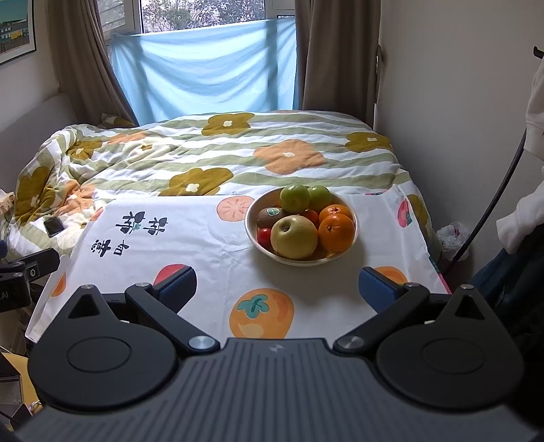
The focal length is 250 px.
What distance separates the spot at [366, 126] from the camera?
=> 50.9 inches or so.
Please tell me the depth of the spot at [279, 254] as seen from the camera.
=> Looks like 14.6 inches.
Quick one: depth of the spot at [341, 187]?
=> 33.0 inches or so.
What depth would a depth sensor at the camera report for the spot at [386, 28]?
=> That's 41.4 inches.
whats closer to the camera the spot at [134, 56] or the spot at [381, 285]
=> Closer: the spot at [381, 285]
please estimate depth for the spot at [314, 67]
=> Its depth is about 52.2 inches.
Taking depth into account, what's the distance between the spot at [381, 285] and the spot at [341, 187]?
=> Looks like 30.1 inches.
